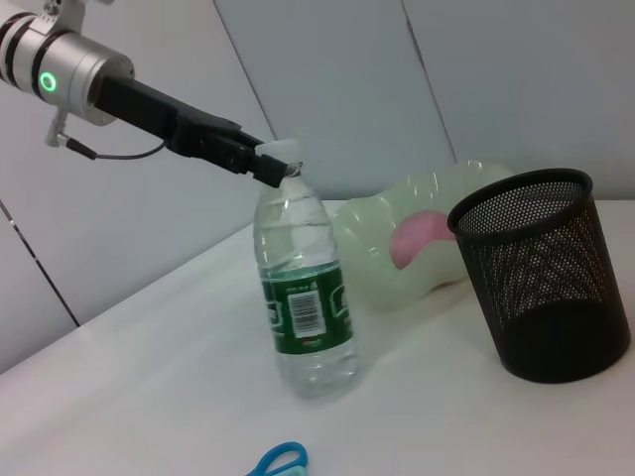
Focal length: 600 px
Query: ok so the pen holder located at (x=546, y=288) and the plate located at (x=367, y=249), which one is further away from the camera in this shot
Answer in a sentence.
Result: In this photo, of the pen holder located at (x=546, y=288) and the plate located at (x=367, y=249), the more distant one is the plate.
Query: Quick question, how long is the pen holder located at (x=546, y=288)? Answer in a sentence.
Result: At its longest, the pen holder located at (x=546, y=288) measures roughly 0.130 metres.
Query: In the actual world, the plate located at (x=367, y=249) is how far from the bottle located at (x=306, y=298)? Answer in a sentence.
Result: A straight line from the plate located at (x=367, y=249) to the bottle located at (x=306, y=298) would be 0.221 metres long.
